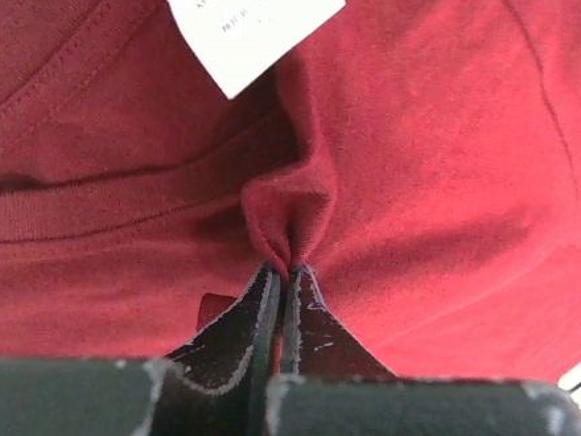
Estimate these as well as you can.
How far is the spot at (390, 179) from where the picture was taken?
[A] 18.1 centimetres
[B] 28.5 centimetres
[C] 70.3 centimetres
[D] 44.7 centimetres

A

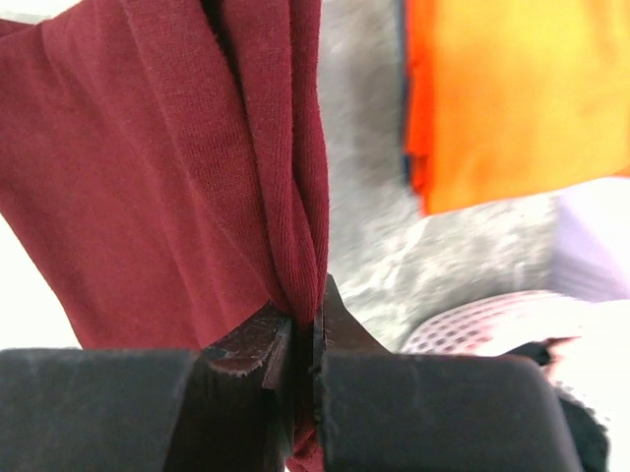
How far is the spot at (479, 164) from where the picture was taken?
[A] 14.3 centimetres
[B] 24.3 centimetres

B

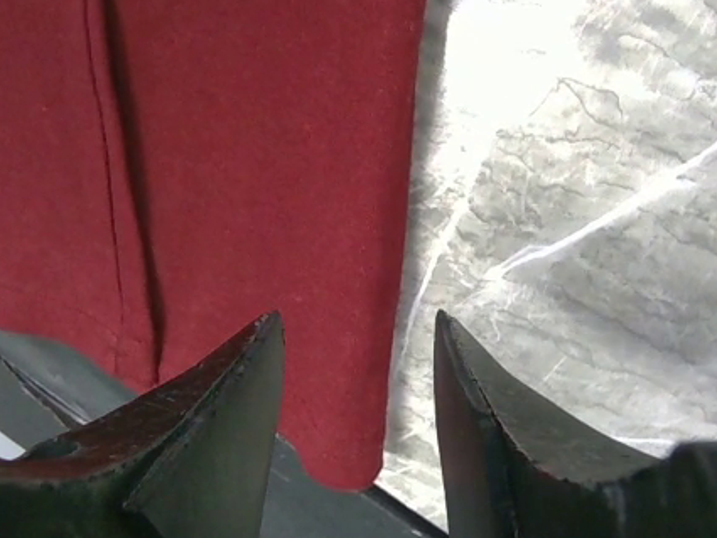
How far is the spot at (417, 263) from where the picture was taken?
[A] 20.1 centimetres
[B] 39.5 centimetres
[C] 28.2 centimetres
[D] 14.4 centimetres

A

